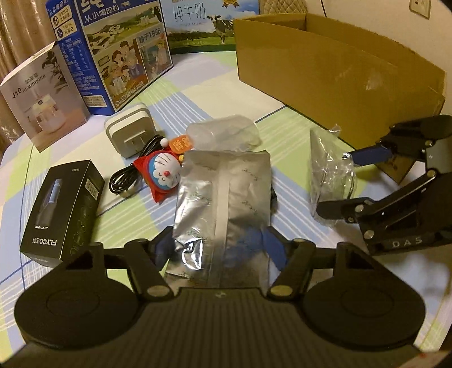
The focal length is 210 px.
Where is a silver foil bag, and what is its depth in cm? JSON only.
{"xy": [223, 196], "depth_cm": 15.8}
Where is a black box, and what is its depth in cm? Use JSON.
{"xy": [62, 219], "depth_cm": 17.2}
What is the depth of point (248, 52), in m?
0.31
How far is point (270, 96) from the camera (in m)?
0.34
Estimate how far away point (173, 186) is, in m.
0.22
